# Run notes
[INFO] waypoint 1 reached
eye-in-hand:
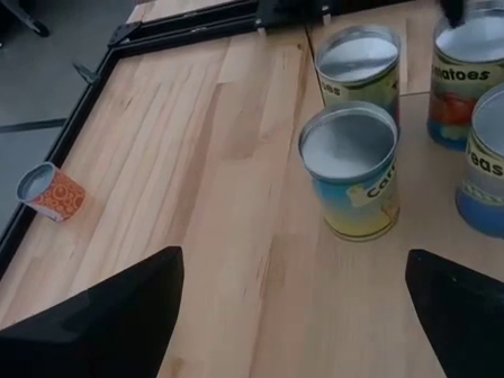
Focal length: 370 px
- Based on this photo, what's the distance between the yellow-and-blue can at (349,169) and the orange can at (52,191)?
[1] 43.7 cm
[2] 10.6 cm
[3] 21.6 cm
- [1] 43.7 cm
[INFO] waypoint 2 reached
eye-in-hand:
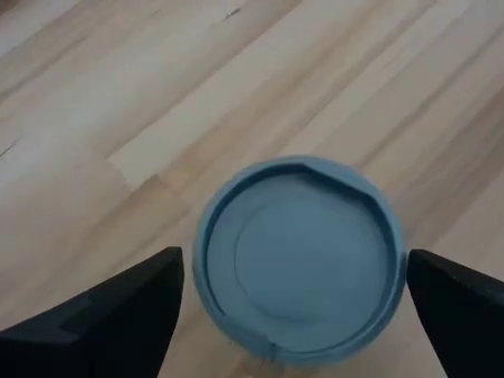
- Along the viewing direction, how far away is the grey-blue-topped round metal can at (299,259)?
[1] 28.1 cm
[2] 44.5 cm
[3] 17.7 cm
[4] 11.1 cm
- [4] 11.1 cm
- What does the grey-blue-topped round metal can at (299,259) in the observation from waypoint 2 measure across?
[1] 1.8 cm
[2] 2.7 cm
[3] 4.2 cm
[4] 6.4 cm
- [4] 6.4 cm
